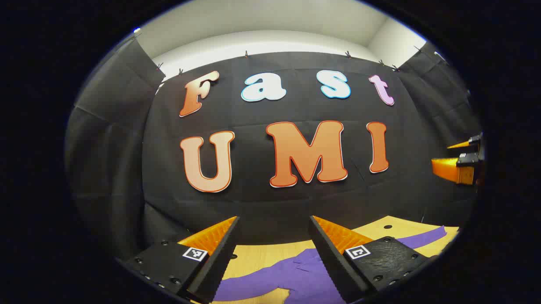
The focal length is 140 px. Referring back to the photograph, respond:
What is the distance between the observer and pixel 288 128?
647 mm

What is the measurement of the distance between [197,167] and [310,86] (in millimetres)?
790

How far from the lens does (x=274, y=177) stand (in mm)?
628

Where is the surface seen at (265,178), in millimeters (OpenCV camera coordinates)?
(-23, 140, 640)

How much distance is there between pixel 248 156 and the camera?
2.139 feet

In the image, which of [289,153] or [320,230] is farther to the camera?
[289,153]

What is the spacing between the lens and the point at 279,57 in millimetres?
725

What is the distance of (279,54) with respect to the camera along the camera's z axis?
728 millimetres

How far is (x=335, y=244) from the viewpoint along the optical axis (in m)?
0.075

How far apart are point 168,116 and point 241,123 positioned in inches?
20.37

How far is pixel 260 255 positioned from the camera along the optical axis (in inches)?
21.13

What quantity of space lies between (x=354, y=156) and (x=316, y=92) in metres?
0.446

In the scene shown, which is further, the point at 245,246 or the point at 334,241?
the point at 245,246

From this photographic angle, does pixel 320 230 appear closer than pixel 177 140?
Yes

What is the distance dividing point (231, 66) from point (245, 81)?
20.1 cm

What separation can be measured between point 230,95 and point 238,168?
44.9cm

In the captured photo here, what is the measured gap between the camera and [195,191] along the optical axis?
640mm

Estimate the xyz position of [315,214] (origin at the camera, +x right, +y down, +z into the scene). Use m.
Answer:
(0.226, 0.356, 0.620)

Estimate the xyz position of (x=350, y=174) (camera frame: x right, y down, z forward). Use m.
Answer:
(0.406, 0.128, 0.627)

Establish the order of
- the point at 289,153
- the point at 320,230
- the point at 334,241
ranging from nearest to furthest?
the point at 334,241, the point at 320,230, the point at 289,153

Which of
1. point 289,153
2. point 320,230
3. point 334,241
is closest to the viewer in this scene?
point 334,241

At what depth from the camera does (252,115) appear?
677 millimetres

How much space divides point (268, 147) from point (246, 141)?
11.1 cm
